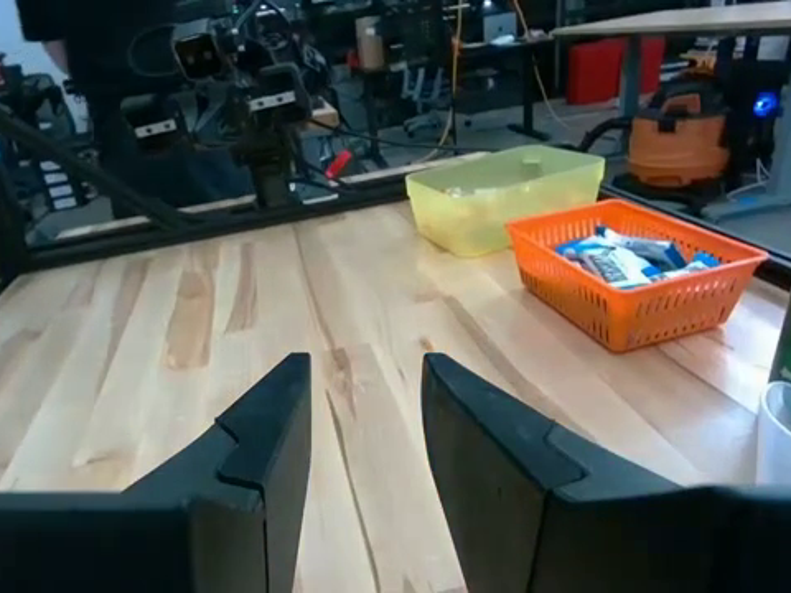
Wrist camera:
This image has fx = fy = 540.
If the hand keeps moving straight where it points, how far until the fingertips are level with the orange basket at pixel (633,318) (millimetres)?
Something like 224 millimetres.
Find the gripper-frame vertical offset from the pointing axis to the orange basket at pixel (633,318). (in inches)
The gripper should go 3.2 inches down.
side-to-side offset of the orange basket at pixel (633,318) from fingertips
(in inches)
7.3 inches to the right or so.
